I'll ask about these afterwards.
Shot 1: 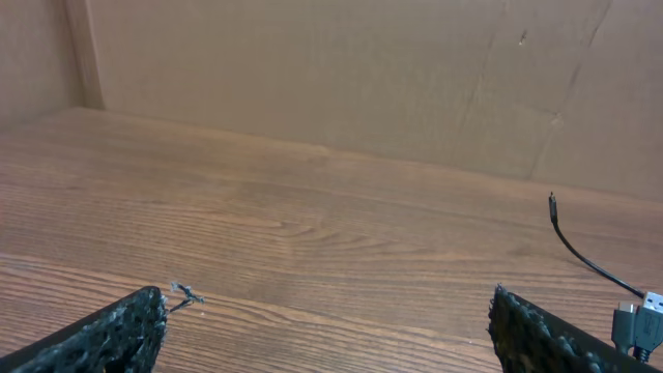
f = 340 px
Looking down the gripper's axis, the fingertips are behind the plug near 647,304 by 0.108 m.
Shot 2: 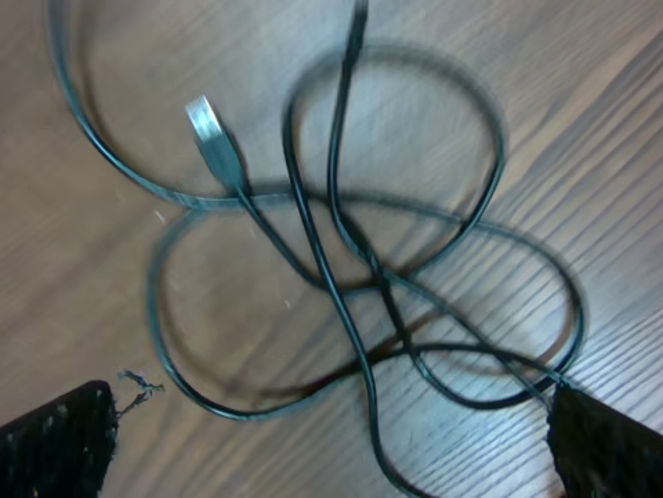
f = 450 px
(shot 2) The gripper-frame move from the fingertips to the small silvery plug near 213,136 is 0.062 m left, 0.025 m up and 0.155 m forward.
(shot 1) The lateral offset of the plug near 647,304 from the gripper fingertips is 0.226 m right.
